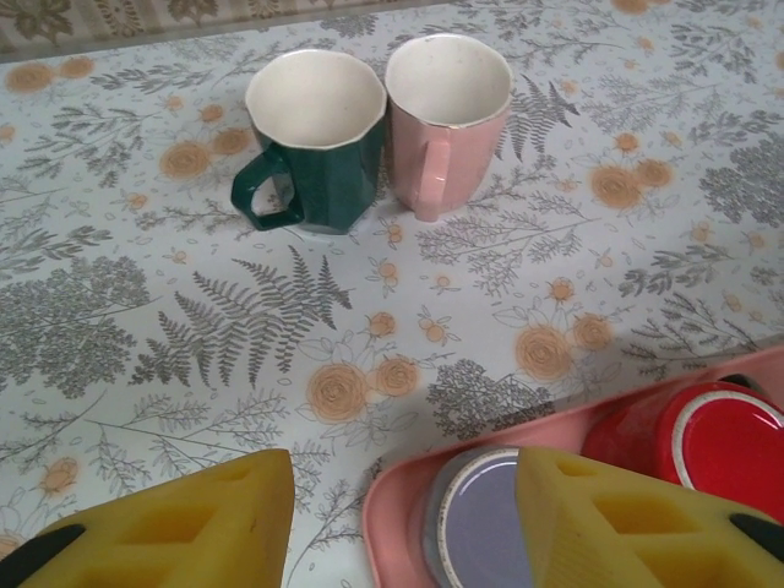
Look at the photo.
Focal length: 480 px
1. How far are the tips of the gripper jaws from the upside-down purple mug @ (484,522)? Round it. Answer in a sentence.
The upside-down purple mug @ (484,522) is located 14 centimetres from the end effector's fingertips.
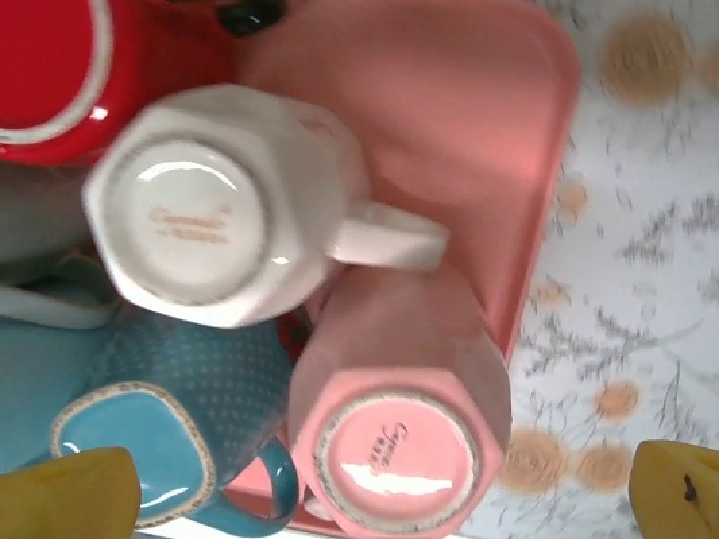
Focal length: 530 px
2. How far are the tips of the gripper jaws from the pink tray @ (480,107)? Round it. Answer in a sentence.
The pink tray @ (480,107) is located 18 centimetres from the end effector's fingertips.
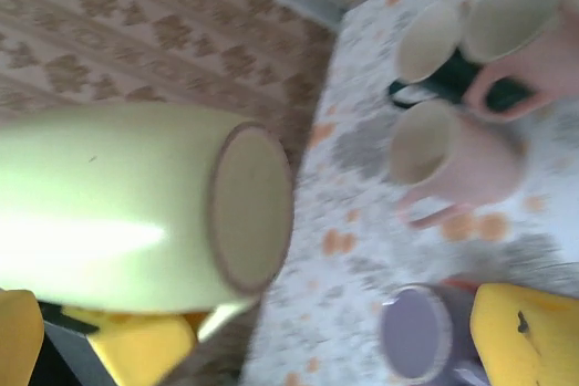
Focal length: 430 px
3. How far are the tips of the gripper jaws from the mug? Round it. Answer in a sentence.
The mug is located 6 centimetres from the end effector's fingertips.
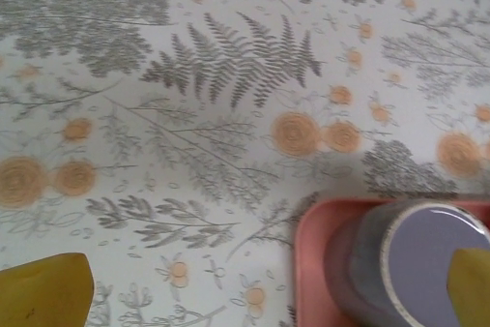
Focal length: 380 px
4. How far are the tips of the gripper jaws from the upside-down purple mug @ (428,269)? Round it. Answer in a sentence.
The upside-down purple mug @ (428,269) is located 15 centimetres from the end effector's fingertips.
